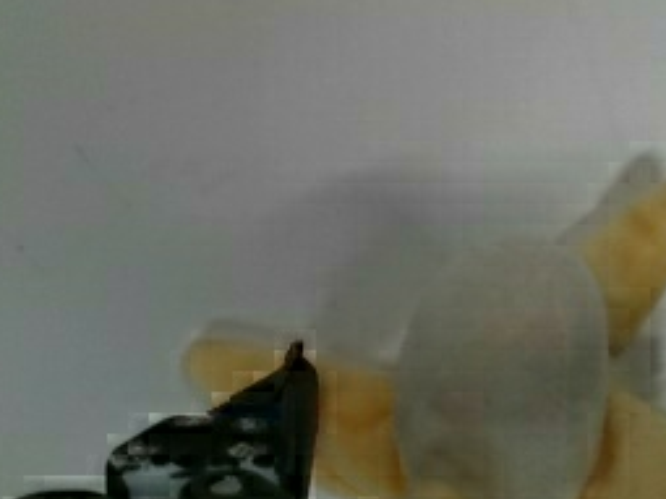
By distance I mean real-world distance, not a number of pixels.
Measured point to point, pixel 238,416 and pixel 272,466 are 17 mm apart.
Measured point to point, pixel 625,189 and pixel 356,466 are 84 mm apart.
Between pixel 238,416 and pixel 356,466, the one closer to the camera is pixel 238,416.
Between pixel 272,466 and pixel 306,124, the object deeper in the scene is pixel 306,124.
